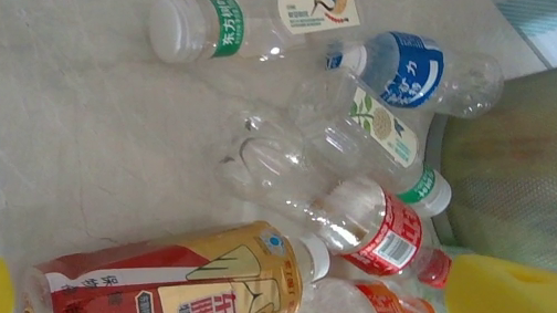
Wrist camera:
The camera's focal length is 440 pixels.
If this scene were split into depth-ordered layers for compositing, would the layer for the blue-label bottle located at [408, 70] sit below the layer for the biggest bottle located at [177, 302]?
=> yes
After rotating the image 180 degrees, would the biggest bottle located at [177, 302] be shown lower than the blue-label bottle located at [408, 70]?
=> no
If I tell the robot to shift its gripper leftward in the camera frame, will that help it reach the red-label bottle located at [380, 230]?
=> no
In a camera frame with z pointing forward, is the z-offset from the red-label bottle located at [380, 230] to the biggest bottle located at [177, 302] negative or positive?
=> negative
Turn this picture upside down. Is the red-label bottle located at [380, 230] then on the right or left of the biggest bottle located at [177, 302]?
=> left
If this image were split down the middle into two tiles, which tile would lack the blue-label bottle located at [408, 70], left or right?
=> left
